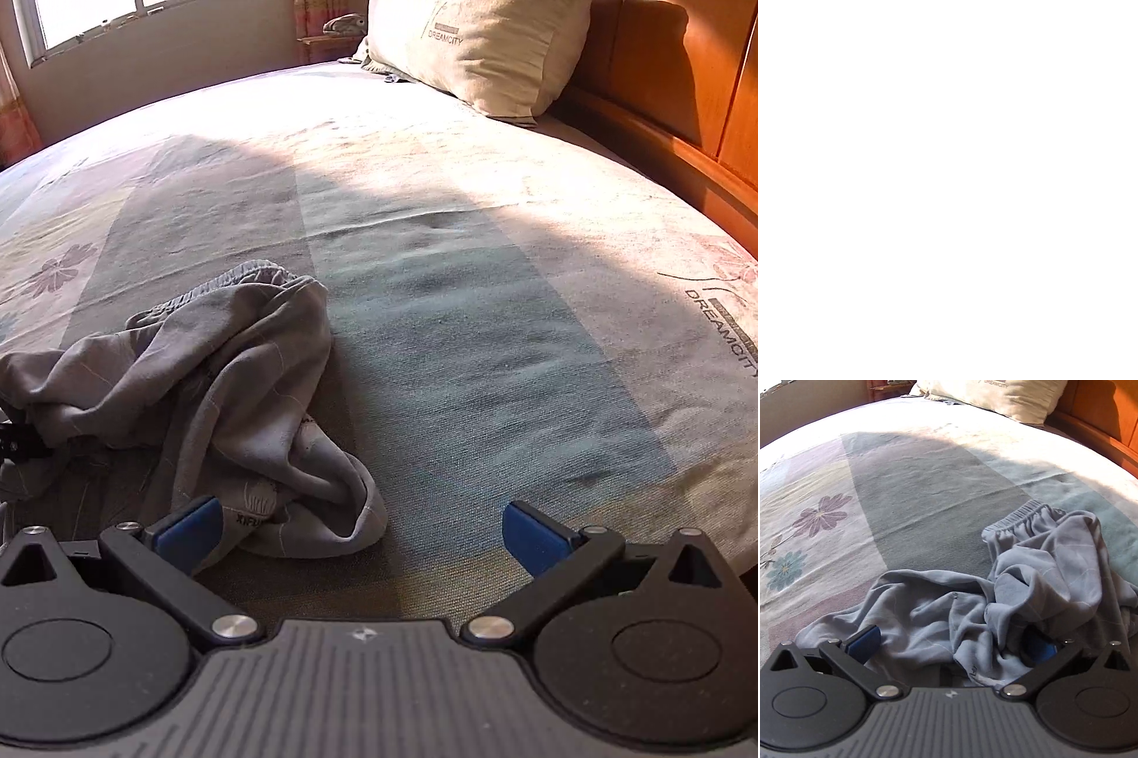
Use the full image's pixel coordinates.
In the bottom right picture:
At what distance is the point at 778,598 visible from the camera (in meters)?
0.21

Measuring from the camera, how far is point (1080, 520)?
18.9 centimetres

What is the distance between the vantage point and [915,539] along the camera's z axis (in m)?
0.26

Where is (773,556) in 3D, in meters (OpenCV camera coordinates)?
(-0.268, -0.021, 0.249)

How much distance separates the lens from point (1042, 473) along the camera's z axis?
37.5cm

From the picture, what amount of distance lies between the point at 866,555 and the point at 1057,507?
0.29m

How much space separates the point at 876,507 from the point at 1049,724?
32.3 centimetres

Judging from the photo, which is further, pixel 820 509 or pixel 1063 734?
pixel 820 509

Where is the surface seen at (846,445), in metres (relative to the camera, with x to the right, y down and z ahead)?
(-0.282, -0.340, 0.476)

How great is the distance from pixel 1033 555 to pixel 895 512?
201mm

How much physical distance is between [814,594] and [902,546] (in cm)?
12.0

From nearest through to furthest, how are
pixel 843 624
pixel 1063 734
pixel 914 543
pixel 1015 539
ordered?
pixel 1063 734 → pixel 843 624 → pixel 1015 539 → pixel 914 543

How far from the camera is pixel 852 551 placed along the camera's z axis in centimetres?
25.1

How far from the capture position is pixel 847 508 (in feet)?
1.00

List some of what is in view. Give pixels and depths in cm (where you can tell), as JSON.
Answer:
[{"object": "bed sheet", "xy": [910, 496], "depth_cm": 31.4}, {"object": "crumpled grey-blue garment", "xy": [1011, 583]}, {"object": "elastic waistband", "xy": [1020, 516], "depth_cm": 23.9}]

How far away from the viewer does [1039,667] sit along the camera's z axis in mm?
73

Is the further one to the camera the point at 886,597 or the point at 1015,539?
the point at 1015,539

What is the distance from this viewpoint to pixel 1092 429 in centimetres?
50.4
